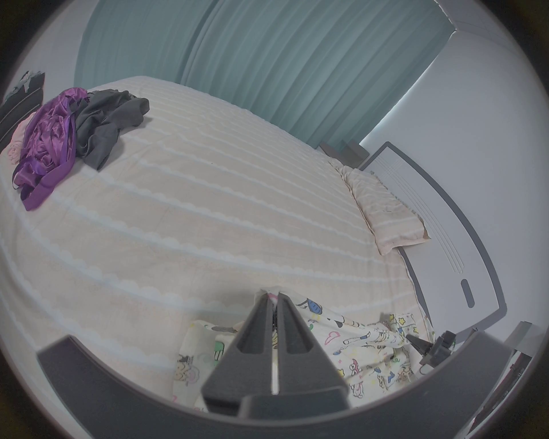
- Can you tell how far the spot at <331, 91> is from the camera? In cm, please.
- 97.6 centimetres.
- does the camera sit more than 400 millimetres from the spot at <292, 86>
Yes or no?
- Yes.
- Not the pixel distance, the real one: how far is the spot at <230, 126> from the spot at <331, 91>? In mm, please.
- 1073 millimetres.
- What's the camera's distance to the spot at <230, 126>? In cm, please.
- 54.9 centimetres.
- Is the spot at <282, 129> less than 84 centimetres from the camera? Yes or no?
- No.
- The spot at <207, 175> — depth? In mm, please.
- 313 millimetres.
